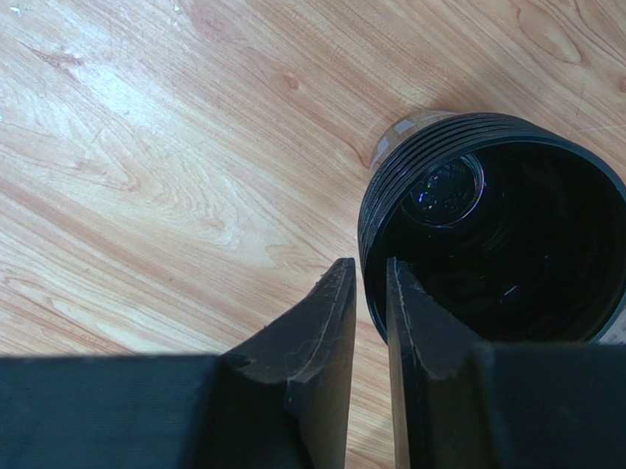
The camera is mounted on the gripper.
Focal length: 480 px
1. Gripper yanks the black coffee cup at (498, 206) sideways, camera view: which way does it go, right or left?
Left.
2. If the black coffee cup at (498, 206) were moved to the opposite side of the gripper, would it then be to the right of the gripper from the camera's view?
No.
